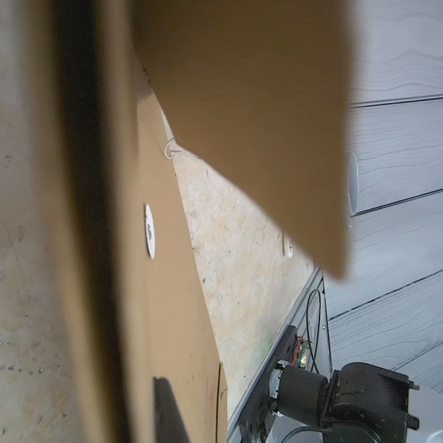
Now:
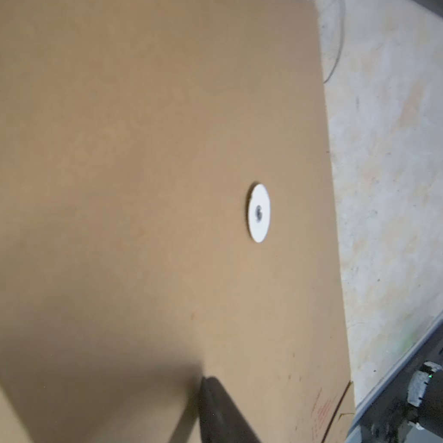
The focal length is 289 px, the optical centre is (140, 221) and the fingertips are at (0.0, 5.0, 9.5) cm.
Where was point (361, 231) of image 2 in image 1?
[221, 267]
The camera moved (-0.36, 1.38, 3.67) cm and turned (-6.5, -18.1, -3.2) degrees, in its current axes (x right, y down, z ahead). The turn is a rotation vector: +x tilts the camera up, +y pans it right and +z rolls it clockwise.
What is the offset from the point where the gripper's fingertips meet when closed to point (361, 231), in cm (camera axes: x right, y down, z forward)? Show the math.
Same point in image 1: (221, 267)
Lens distortion: small
With the camera's turn undone = (221, 267) rotated by (6.5, 18.1, 3.2) degrees = (329, 246)
Parallax in x = 329 − 361 = -32 px
Pixels from centre = 329 − 140 = 189 px
Depth = (focal length × move right − pixels from centre × move ahead) ÷ parallax = (289 × (-0.36) − 189 × 3.67) ÷ (-32) = (-104.04 − 693.63) ÷ (-32) = -797.67 ÷ (-32) = 24.9 cm
Right of the camera ≈ 19.0 cm
Down from the camera ≈ 0.7 cm
Offset = (right, down, depth) − fingertips = (19.0, 0.7, 24.9) − (0.0, 5.0, 9.5) = (19.0, -4.3, 15.4) cm
If I closed now, would that point be between the fingertips? no
